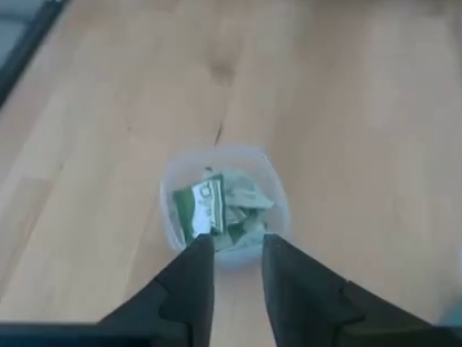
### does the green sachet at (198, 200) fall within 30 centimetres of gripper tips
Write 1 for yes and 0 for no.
1

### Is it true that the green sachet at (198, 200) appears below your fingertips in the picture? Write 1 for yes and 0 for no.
0

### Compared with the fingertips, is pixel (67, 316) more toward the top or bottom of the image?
bottom

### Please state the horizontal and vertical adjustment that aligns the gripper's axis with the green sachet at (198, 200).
left: 1.3 centimetres; down: 3.4 centimetres

